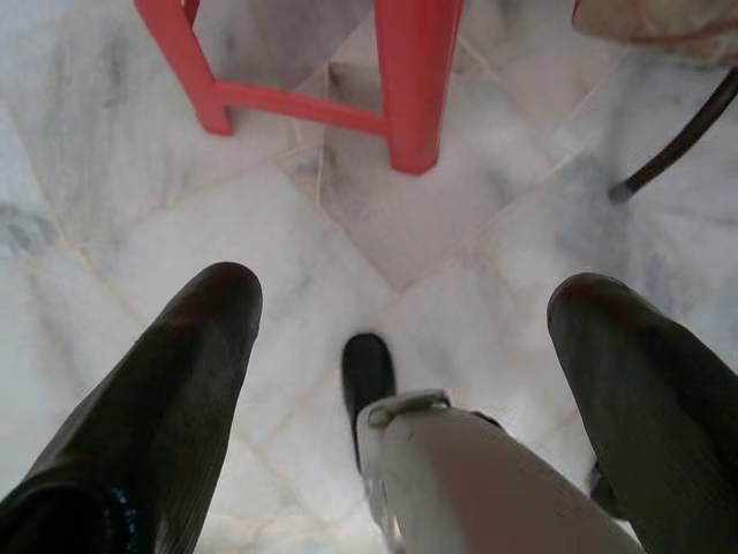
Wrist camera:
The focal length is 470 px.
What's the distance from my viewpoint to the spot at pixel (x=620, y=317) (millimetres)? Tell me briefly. The spot at pixel (x=620, y=317) is at a depth of 84 millimetres.
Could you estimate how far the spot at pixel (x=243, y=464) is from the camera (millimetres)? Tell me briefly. The spot at pixel (x=243, y=464) has a depth from the camera of 629 millimetres.
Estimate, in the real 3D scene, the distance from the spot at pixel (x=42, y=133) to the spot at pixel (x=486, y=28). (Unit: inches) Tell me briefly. The spot at pixel (x=42, y=133) and the spot at pixel (x=486, y=28) are 25.8 inches apart.
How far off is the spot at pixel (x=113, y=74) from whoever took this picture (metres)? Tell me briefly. In this image, the depth of the spot at pixel (x=113, y=74) is roughly 0.669 metres.
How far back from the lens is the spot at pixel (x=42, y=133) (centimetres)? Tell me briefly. The spot at pixel (x=42, y=133) lies at roughly 66.6 centimetres from the camera.
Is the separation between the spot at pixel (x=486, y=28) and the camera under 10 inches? no
